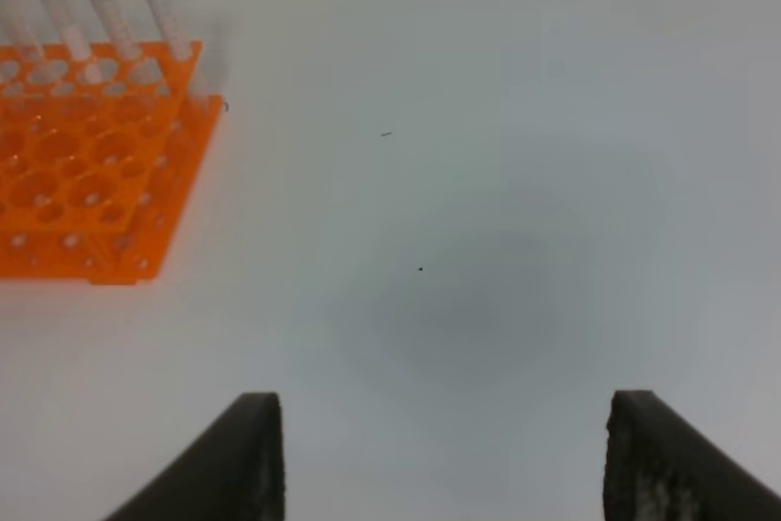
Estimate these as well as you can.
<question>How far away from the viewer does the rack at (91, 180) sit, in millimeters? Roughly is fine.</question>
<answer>464</answer>
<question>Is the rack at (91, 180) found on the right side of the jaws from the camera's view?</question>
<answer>no</answer>
